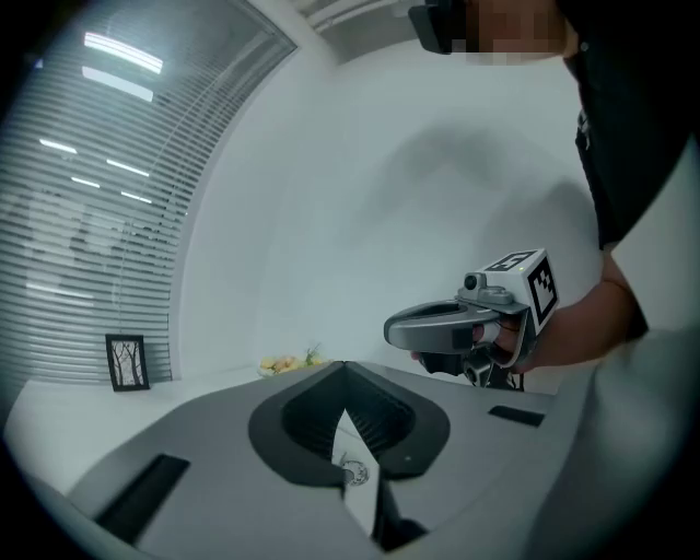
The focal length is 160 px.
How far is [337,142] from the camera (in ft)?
1.695

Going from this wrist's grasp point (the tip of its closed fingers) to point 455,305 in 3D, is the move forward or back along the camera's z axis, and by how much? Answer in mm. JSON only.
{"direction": "forward", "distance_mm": 73}

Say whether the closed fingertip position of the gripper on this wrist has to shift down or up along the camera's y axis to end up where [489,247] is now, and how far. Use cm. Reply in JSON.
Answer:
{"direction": "up", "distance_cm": 11.6}

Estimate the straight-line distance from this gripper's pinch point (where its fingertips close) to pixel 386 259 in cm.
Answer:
28.8

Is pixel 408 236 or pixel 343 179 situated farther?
pixel 343 179

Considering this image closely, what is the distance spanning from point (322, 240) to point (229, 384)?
569 millimetres

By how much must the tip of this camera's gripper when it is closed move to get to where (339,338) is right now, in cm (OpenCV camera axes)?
(-3.4, 9.5, 29.4)

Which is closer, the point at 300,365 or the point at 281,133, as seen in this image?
the point at 300,365

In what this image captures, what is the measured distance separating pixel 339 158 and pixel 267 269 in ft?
1.633

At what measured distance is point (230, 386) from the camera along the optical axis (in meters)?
0.415

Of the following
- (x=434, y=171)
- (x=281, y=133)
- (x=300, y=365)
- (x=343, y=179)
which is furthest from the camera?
(x=281, y=133)

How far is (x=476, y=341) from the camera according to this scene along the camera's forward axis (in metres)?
0.123

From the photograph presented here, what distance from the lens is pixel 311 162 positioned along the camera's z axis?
579 mm

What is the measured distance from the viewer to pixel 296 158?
653mm

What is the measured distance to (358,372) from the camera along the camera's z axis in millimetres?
89

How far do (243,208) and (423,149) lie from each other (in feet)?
2.023

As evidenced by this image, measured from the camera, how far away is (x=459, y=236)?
11.52 inches

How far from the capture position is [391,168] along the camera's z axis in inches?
15.48

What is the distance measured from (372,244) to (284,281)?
33.0 centimetres

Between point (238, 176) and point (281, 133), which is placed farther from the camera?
point (281, 133)

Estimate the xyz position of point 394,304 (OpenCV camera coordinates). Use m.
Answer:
(0.096, 0.053, 0.347)

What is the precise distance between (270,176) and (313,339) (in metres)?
0.654

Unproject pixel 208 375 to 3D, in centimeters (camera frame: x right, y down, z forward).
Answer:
(-50.0, 33.9, 42.8)

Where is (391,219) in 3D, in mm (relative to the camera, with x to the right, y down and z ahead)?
(99, -147, 377)

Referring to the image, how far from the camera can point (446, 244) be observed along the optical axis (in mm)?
305

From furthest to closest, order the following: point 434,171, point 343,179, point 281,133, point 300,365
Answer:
1. point 281,133
2. point 343,179
3. point 300,365
4. point 434,171

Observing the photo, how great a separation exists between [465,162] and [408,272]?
0.304 metres
